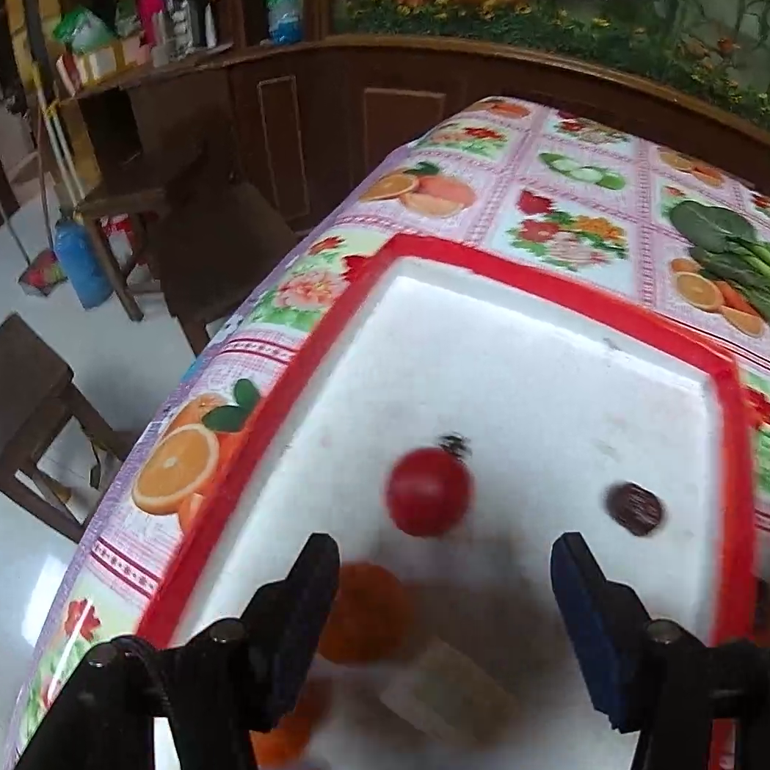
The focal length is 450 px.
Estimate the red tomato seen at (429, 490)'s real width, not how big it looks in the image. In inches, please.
Just about 1.2 inches.
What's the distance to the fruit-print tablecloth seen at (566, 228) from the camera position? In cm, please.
Depth: 30.1 centimetres.
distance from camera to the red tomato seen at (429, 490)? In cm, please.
Looks like 15.3 centimetres.
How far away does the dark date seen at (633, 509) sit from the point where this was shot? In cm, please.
I'd estimate 16.9 centimetres.
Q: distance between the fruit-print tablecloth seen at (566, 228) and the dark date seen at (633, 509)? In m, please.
0.223 metres
